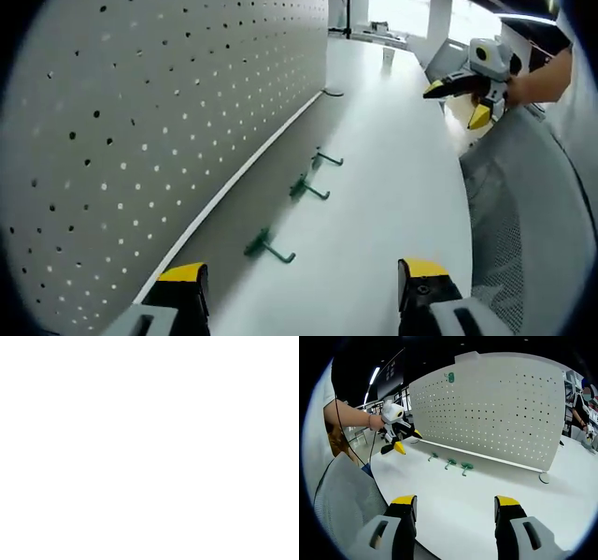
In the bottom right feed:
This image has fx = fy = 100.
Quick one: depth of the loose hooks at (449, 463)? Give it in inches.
Roughly 14.3 in.

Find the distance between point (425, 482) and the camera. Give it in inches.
Roughly 11.2 in.

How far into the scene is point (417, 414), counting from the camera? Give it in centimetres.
Roughly 51.1 cm.

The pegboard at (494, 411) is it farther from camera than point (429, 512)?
Yes.

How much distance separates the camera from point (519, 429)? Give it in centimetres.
Roughly 25.4 cm.

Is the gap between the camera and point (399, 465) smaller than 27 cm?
No.

